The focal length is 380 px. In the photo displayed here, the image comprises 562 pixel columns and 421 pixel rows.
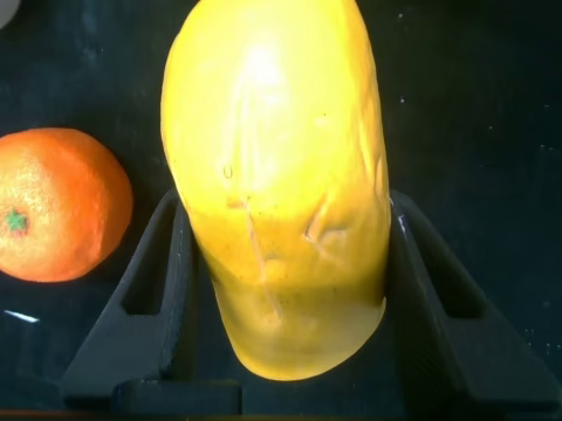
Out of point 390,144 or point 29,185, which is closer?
point 29,185

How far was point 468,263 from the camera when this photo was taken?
220mm

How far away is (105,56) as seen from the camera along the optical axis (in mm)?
184

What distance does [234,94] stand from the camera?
3.49 inches

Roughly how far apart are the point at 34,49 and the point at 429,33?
194mm

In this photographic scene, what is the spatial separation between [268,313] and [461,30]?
16.5 centimetres

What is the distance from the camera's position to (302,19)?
88mm

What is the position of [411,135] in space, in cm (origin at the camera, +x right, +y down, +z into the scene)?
(6.7, -3.9, 20.0)

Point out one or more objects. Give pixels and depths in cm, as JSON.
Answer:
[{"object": "round orange", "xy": [43, 205], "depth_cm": 15.3}, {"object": "yellow oblong fruit", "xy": [273, 176], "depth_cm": 9.0}]

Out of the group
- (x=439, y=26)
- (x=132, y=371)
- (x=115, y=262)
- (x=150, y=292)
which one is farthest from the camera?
(x=115, y=262)

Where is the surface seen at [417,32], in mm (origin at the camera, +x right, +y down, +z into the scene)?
(65, -85, 186)

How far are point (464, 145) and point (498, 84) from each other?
0.032 m

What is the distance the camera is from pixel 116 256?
21.7 centimetres

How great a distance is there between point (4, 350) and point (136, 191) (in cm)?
14.5

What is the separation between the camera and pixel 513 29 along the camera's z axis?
186 mm

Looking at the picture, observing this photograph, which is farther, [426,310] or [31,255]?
[31,255]

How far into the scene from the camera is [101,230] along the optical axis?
6.54 inches

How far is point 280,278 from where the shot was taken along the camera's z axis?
10.3 centimetres
